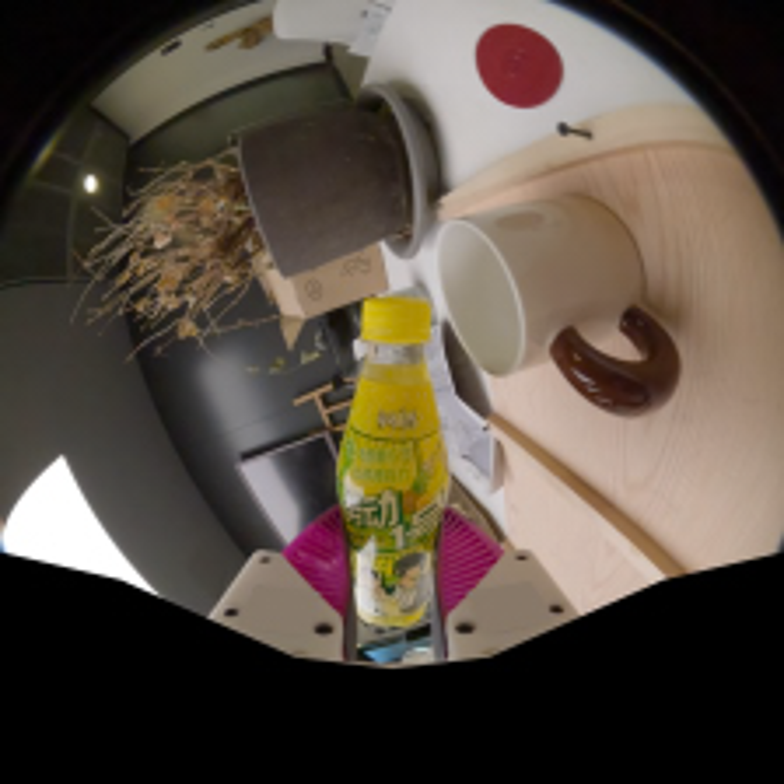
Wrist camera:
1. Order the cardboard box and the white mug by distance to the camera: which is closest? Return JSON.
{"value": "white mug"}
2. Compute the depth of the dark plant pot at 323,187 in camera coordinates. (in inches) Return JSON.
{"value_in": 9.9}
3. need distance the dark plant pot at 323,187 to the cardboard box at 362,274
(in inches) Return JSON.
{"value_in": 16.7}
